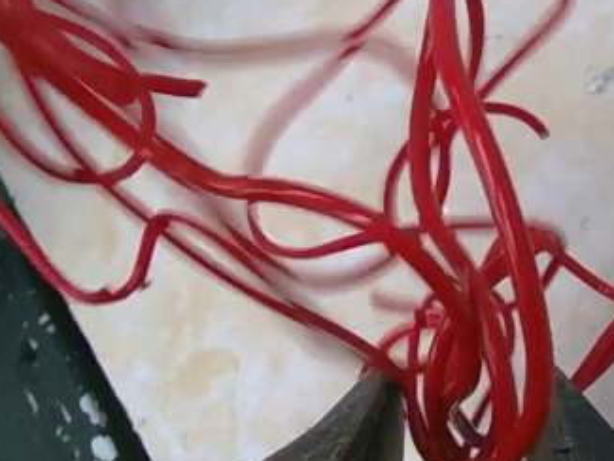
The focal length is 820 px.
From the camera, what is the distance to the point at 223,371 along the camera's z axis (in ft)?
0.814

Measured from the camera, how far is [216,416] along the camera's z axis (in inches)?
9.57

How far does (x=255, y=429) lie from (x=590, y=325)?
0.100 metres

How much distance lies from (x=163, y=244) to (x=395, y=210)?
94 millimetres

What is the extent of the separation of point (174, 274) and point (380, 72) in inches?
3.67

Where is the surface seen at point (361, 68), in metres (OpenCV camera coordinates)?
(0.018, -0.050, 0.259)

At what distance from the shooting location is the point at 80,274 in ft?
1.021

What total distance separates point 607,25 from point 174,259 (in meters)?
0.156

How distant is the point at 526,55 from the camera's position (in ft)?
0.720

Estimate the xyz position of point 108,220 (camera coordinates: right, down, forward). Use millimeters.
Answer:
(-68, -3, 313)

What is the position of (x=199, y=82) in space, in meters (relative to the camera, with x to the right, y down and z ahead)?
(-0.035, -0.050, 0.296)

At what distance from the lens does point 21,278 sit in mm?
329

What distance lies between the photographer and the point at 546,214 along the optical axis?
0.197 m

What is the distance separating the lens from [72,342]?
299 millimetres

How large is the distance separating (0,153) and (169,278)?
0.449ft

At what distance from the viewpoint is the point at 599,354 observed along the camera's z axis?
6.87 inches

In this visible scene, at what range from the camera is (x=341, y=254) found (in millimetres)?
237
